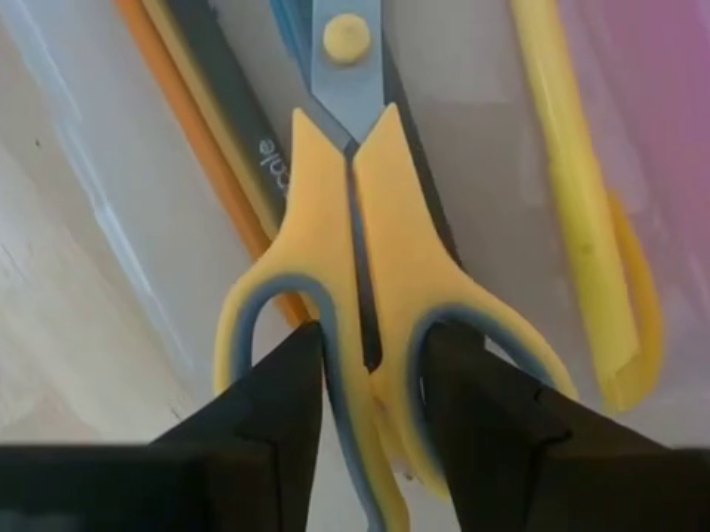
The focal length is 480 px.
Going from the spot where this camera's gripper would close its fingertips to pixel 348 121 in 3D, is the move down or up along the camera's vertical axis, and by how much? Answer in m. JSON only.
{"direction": "up", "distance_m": 0.048}

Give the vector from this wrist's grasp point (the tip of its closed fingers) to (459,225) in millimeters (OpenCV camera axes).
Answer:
(24, -29, 26)

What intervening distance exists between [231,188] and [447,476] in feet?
0.31

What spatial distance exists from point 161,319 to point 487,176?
0.376ft

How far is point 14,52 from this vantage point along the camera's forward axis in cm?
15.0

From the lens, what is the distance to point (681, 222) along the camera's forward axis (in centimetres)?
12.2

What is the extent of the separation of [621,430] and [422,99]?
95 mm

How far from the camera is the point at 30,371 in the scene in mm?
178

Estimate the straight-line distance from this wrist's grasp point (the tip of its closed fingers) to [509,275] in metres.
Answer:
0.05

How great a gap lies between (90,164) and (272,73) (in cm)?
7.0

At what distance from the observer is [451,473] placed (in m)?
0.09

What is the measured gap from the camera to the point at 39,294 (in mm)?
169

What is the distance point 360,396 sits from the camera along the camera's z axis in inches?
3.75

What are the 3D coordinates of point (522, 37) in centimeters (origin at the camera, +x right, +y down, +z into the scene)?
(4.1, -5.6, 11.9)

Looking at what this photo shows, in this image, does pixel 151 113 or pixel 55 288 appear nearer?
pixel 151 113

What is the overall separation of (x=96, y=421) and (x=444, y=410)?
147mm

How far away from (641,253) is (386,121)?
0.07 meters

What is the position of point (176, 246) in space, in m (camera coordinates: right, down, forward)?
(-0.059, -0.007, 0.155)

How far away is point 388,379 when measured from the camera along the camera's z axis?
3.79 inches

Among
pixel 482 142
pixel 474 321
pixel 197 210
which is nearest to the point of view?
pixel 474 321

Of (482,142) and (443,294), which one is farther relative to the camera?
(482,142)

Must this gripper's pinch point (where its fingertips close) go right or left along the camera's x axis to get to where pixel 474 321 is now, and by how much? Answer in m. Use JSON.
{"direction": "right", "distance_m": 0.018}

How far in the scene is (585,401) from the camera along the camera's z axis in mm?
140

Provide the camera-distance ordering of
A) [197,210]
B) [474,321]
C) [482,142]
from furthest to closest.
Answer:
[197,210] > [482,142] > [474,321]

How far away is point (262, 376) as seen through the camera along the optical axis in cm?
7.5

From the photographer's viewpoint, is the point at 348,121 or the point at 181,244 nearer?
the point at 348,121

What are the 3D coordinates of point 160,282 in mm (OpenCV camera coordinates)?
(-66, 6, 159)
